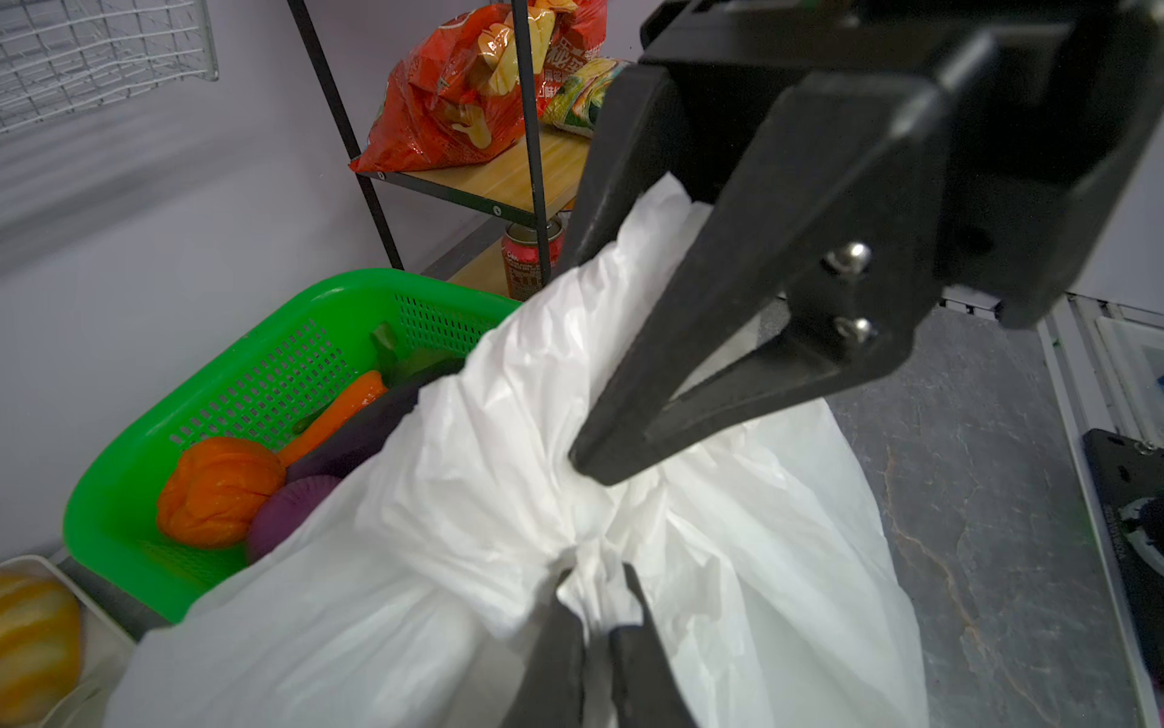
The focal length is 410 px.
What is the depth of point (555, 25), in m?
0.281
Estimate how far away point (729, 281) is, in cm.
6.7
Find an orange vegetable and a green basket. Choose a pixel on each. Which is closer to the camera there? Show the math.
Orange vegetable: at (228, 474), depth ≈ 27.0 cm
Green basket: at (305, 352), depth ≈ 36.6 cm
Comparison: 27.0 < 36.6
Closer to the camera: orange vegetable
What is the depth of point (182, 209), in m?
0.353
